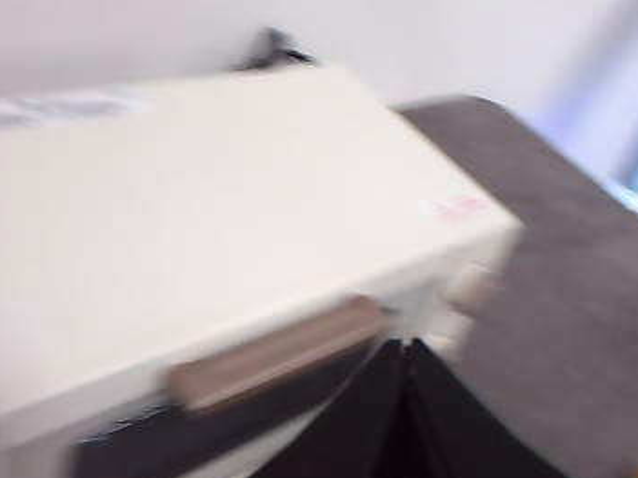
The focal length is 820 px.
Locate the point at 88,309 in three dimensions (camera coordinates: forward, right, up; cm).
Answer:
(40.1, -10.7, -3.3)

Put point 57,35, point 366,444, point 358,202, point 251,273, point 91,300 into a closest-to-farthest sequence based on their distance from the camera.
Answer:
point 366,444 < point 91,300 < point 251,273 < point 358,202 < point 57,35

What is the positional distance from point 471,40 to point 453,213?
59.2cm

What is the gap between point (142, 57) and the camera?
0.774m

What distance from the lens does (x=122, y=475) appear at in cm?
45.9

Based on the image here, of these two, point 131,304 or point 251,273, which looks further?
point 251,273

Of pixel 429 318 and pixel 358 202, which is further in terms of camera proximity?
pixel 429 318

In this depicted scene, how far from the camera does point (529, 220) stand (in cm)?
95.1

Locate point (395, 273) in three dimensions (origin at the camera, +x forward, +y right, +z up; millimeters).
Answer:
(495, 46, -21)

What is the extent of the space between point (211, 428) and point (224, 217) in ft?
0.398

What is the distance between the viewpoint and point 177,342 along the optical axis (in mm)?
401

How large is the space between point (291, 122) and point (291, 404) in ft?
0.625

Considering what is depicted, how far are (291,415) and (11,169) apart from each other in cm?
23.1

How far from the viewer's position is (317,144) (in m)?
0.563

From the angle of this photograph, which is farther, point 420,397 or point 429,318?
point 429,318

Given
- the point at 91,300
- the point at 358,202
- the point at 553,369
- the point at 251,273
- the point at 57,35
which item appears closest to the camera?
the point at 91,300

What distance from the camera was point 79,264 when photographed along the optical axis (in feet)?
1.382

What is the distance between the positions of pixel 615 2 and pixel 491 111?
0.304 m

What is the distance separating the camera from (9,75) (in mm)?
707

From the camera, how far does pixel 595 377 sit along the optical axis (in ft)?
2.544

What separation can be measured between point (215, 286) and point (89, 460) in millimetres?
102

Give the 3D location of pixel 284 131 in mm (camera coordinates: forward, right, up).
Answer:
(562, -23, 73)

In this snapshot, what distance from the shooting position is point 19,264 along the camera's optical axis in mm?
411
